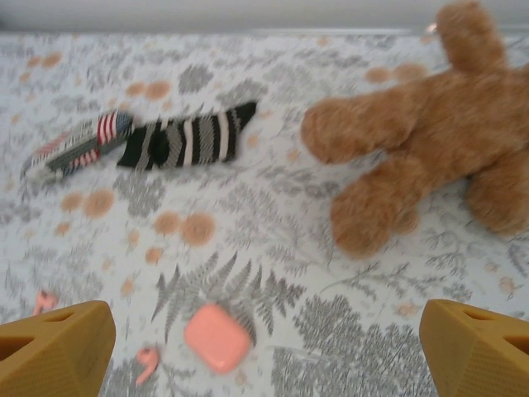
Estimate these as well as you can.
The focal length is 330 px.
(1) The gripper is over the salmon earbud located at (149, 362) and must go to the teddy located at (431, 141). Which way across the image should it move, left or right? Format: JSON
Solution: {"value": "right"}
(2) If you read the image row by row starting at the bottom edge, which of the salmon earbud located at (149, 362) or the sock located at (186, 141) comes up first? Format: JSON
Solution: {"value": "the salmon earbud"}
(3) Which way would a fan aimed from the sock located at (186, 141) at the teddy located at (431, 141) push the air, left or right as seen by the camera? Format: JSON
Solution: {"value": "right"}
